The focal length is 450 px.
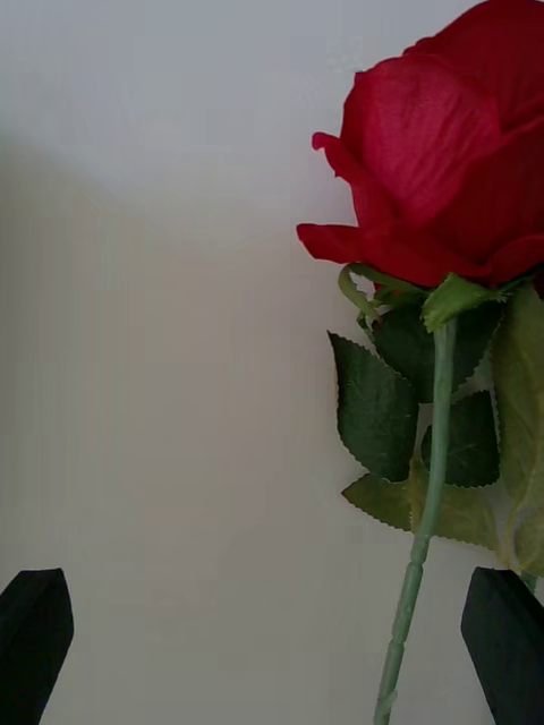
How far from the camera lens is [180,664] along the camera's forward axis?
18.1 cm

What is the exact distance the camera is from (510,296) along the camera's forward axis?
13.4 cm

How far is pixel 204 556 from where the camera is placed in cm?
17.8

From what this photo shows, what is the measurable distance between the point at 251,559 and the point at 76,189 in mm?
160

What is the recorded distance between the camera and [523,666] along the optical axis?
0.082m

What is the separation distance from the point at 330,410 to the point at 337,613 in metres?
0.083

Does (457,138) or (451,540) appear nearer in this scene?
(457,138)

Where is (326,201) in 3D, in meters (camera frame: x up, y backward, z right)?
(0.061, -0.168, 0.022)

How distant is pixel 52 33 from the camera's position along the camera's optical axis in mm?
165

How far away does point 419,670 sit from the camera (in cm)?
18.0

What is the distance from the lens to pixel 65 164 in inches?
6.63

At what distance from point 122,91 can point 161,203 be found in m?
0.044

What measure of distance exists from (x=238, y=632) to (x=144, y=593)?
0.042 m

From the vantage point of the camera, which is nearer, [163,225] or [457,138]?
[457,138]

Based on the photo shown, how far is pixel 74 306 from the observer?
6.76 inches

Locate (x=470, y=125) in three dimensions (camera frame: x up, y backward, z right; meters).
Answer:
(0.054, -0.100, 0.046)

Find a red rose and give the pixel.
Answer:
(435, 180)

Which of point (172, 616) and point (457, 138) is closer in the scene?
point (457, 138)
